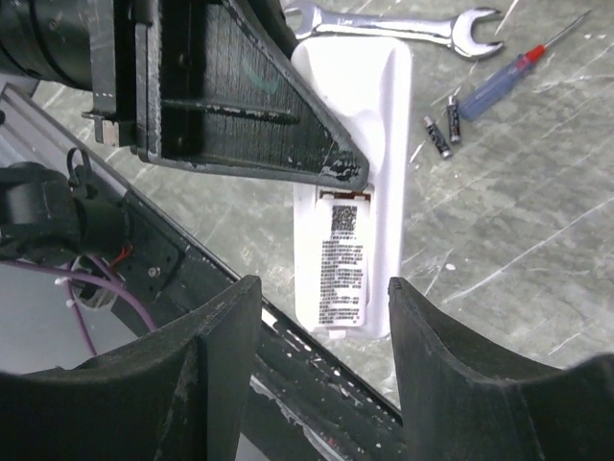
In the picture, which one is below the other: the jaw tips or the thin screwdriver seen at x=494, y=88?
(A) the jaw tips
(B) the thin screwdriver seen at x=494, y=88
A
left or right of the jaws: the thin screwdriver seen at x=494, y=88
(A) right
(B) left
A
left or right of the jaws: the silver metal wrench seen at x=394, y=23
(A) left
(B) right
B
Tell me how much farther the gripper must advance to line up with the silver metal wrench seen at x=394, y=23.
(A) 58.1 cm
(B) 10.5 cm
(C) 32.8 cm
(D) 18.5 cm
C
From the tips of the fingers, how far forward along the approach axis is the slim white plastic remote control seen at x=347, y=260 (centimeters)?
2.3 cm
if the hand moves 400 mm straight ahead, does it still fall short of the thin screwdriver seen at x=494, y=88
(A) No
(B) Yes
A
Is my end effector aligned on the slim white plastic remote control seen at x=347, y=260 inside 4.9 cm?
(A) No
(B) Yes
B
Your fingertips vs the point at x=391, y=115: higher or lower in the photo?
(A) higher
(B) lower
B
